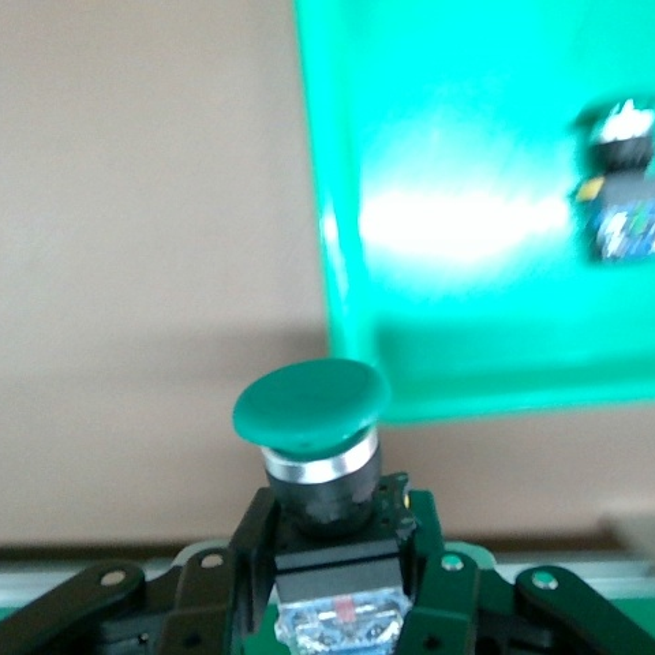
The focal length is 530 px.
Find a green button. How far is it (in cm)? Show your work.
Pixel: (307, 410)
Endpoints: (234, 409), (382, 409)
Apparent span = 382 - 234 = 148 px
Actual span ≈ 3.6 cm
Depth = focal length * actual span / apparent span = 530 * 3.6 / 148 = 12.9 cm
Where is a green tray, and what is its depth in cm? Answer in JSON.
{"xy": [468, 289], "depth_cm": 28.8}
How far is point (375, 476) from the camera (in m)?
0.132
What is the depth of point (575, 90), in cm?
27.7
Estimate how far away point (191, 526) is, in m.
0.305
